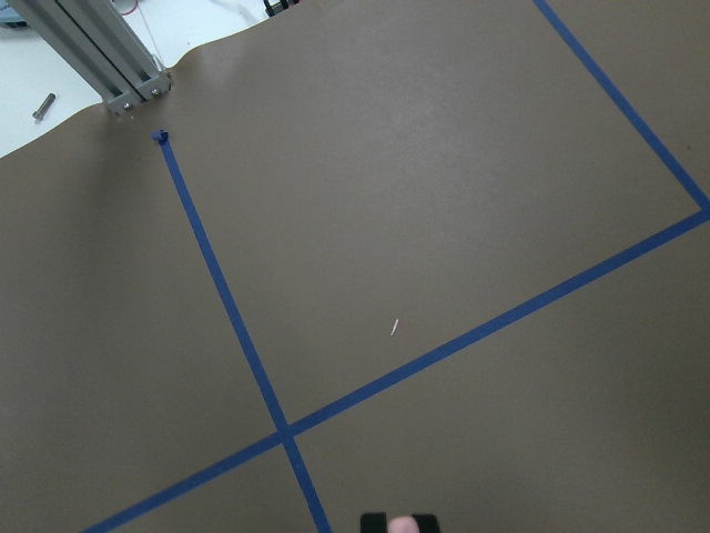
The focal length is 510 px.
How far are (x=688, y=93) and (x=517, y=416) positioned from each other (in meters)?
0.323

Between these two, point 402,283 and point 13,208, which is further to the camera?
point 13,208

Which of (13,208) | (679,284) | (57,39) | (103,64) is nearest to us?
(679,284)

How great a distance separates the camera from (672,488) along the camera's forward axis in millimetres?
365

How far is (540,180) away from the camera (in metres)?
0.452

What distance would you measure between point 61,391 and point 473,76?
48.3 centimetres

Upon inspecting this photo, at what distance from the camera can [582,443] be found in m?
0.383

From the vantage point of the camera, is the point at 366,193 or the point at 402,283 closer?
the point at 402,283

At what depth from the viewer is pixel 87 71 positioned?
0.479 meters

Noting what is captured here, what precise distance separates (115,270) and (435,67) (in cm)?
36.8

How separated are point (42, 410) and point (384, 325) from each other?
1.043 ft

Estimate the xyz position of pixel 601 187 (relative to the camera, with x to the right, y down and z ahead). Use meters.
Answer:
(0.211, -0.067, 0.441)

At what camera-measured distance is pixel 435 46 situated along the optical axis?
512mm

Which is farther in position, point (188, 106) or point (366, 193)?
point (188, 106)

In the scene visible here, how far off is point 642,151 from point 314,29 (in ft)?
1.128

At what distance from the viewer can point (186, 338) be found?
46.0 cm

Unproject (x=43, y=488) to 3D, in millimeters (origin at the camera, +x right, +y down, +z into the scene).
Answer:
(-269, 192, 440)

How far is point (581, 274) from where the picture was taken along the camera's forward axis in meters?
0.421

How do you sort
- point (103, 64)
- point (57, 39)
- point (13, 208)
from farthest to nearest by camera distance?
point (13, 208)
point (103, 64)
point (57, 39)

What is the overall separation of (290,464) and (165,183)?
296mm

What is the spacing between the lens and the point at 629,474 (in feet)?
1.221

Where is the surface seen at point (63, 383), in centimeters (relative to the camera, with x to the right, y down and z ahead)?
(-26.6, 10.8, 46.6)

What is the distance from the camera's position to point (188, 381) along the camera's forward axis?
44.8cm
